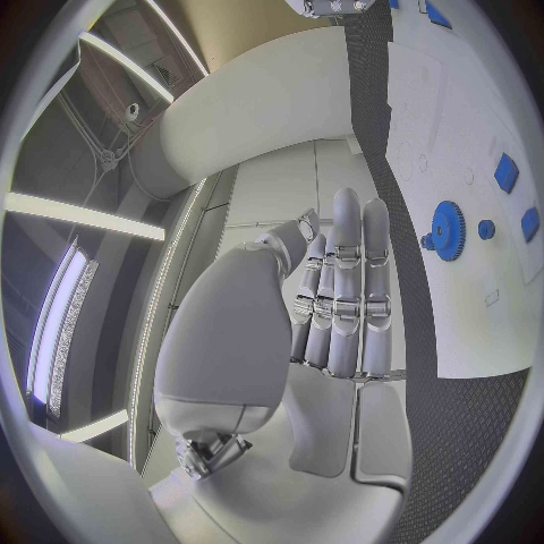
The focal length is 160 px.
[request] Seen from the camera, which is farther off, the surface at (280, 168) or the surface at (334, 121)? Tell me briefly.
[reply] That would be the surface at (280, 168).
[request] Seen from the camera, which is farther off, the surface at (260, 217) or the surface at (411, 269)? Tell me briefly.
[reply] That would be the surface at (260, 217).
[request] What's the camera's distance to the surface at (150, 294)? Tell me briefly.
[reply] The camera is 118.8 cm from the surface at (150, 294).
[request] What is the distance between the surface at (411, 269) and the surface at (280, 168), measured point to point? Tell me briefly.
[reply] approx 145.9 cm
